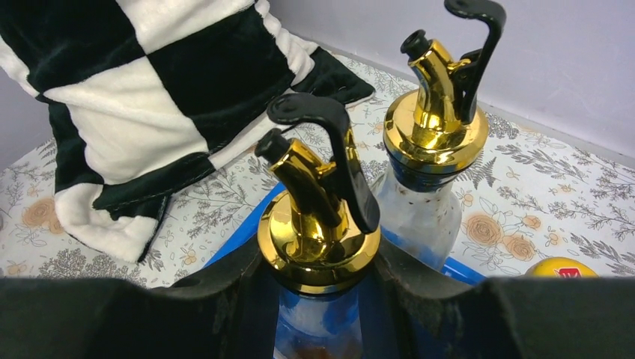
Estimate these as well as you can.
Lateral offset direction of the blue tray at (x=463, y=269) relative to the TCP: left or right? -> Going by the photo, right.
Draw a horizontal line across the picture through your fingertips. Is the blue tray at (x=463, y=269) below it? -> Yes.
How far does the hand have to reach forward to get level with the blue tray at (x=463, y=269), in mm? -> 33 millimetres.
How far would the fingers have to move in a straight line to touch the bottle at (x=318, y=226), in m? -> 0.065 metres away.
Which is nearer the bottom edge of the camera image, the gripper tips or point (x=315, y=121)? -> The gripper tips are nearer the bottom of the camera image than point (x=315, y=121).
